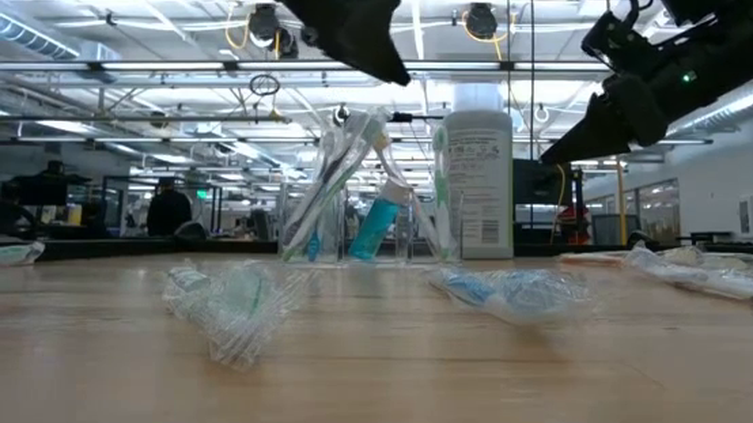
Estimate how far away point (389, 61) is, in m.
0.432
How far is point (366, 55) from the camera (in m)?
0.413
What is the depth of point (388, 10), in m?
0.357
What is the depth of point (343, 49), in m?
0.373
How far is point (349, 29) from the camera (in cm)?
34.9
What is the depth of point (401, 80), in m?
0.451
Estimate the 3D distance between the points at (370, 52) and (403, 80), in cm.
4.7
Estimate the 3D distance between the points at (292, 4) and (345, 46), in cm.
8.6
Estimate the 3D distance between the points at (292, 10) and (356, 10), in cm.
9.0
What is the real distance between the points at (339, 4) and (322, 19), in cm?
2.0
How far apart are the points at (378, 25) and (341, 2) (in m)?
0.069
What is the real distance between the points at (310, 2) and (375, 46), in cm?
6.8
